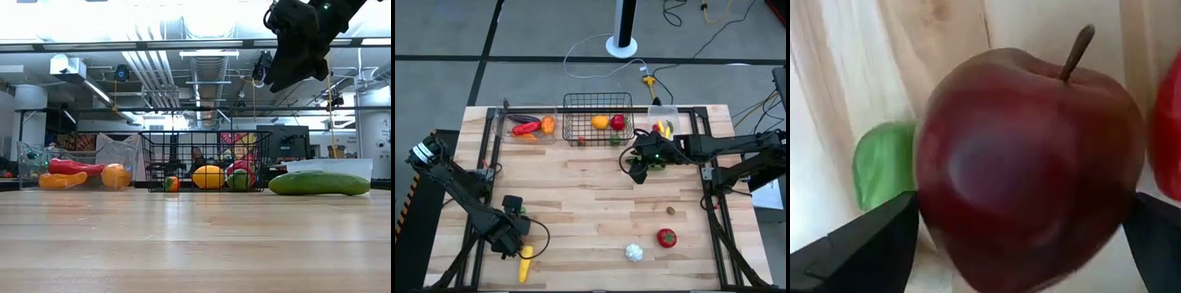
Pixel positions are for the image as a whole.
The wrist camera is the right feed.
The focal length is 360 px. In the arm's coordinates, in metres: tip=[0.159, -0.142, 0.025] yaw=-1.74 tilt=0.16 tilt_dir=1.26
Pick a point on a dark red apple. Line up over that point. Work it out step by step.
Dark red apple: pixel (1027, 162)
Spot straight below the gripper: (1023, 205)
Error right in the image ≈ 0.003 m
Error up in the image ≈ 0.024 m
Image right, in the arm's axes = (cos(yaw), sin(yaw)) = (cos(-1.74), sin(-1.74)) = (-0.168, -0.986)
Image up, in the arm's axes = (-sin(yaw), cos(yaw)) = (0.986, -0.168)
Move = error right × image right + error up × image up = 0.003 × (-0.168, -0.986) + 0.024 × (0.986, -0.168) = (0.023, -0.007) m
Target = tip + move = (0.159, -0.142) + (0.023, -0.007) = (0.182, -0.149) m
Distance to move = √(0.023² + (-0.007)²) = 0.024 m
Lined up before the move (within 0.02 m)? 0.024 ≥ 0.02, so no
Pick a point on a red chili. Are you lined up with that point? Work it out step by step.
Red chili: pixel (1180, 131)
Spot straight below the gripper: (1023, 205)
Error right in the image ≈ 0.052 m
Error up in the image ≈ 0.019 m
Image right, in the arm's axes = (cos(yaw), sin(yaw)) = (cos(-1.74), sin(-1.74)) = (-0.168, -0.986)
Image up, in the arm's axes = (-sin(yaw), cos(yaw)) = (0.986, -0.168)
Move = error right × image right + error up × image up = 0.052 × (-0.168, -0.986) + 0.019 × (0.986, -0.168) = (0.010, -0.054) m
Target = tip + move = (0.159, -0.142) + (0.010, -0.054) = (0.169, -0.196) m
Distance to move = √(0.010² + (-0.054)²) = 0.055 m
Lined up (within 0.02 m)? 0.055 ≥ 0.02, so no
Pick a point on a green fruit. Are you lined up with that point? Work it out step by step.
Green fruit: pixel (883, 162)
Spot straight below the gripper: (1023, 205)
Error right in the image ≈ -0.052 m
Error up in the image ≈ 0.004 m
Image right, in the arm's axes = (cos(yaw), sin(yaw)) = (cos(-1.74), sin(-1.74)) = (-0.168, -0.986)
Image up, in the arm's axes = (-sin(yaw), cos(yaw)) = (0.986, -0.168)
Move = error right × image right + error up × image up = -0.052 × (-0.168, -0.986) + 0.004 × (0.986, -0.168) = (0.013, 0.051) m
Target = tip + move = (0.159, -0.142) + (0.013, 0.051) = (0.172, -0.091) m
Distance to move = √(0.013² + 0.051²) = 0.053 m
Lined up (within 0.02 m)? 0.053 ≥ 0.02, so no
